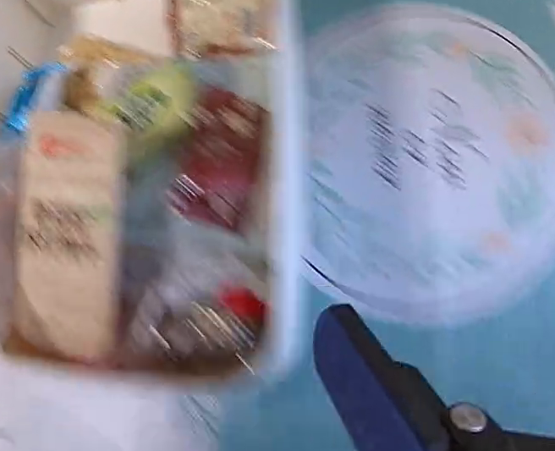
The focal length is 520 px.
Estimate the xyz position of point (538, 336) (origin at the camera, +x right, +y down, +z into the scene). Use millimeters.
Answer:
(141, 60, 246)

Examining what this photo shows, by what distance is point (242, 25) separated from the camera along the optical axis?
331 millimetres

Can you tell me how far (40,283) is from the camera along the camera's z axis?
0.761ft

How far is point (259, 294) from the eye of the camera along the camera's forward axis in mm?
207

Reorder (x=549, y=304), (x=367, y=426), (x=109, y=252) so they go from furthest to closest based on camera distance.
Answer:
1. (x=549, y=304)
2. (x=109, y=252)
3. (x=367, y=426)

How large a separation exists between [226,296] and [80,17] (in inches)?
12.40

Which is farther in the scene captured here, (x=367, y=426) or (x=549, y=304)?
(x=549, y=304)

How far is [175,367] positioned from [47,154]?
0.381 feet

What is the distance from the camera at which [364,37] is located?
0.326 m

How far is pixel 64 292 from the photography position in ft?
0.751

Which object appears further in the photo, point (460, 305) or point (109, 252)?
point (460, 305)

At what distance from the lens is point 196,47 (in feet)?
1.088

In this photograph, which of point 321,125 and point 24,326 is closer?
point 24,326

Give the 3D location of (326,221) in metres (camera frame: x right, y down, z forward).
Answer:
(0.028, -0.002, 0.293)

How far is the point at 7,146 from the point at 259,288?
16.4cm

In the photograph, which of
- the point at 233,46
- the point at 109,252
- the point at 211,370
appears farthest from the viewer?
the point at 233,46

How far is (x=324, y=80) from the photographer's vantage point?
0.323 metres

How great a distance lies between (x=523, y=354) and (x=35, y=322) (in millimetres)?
250

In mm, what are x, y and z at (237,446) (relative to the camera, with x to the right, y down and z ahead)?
(-15, 118, 262)

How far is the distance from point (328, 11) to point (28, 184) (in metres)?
0.232

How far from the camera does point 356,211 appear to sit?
291 mm

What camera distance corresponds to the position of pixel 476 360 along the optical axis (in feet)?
0.822

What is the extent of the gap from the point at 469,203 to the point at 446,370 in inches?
3.50
